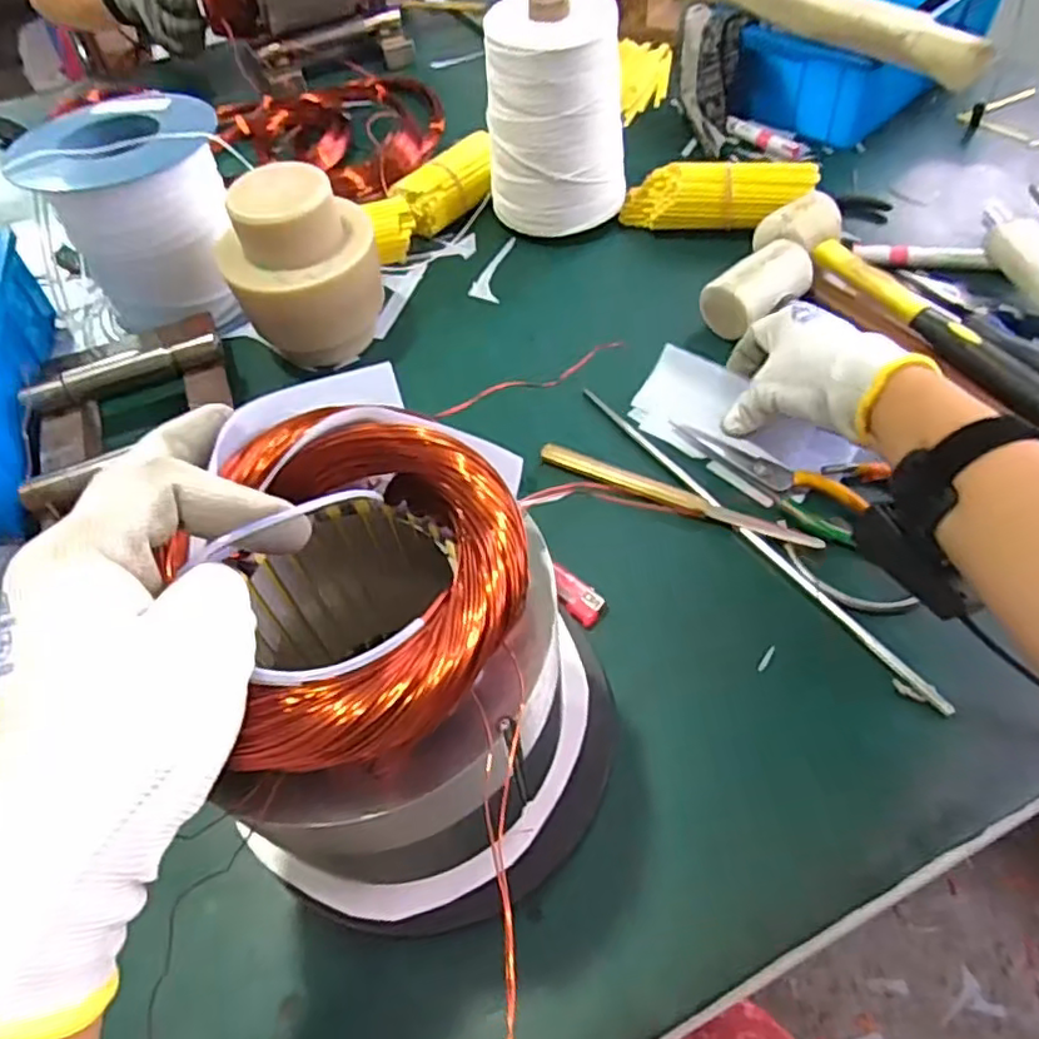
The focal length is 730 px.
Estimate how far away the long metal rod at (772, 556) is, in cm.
45.7
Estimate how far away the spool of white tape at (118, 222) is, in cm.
58.0
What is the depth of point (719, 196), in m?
0.591
